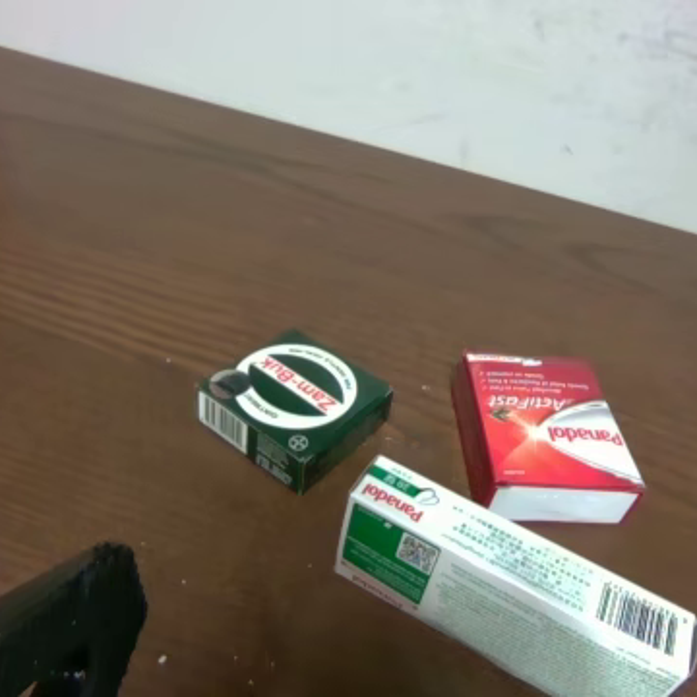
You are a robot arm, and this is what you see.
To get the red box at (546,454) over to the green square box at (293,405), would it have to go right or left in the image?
left
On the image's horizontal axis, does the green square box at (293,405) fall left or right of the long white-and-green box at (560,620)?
left
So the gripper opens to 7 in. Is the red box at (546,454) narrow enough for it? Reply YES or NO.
YES
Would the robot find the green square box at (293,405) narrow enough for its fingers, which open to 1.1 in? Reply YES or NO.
NO
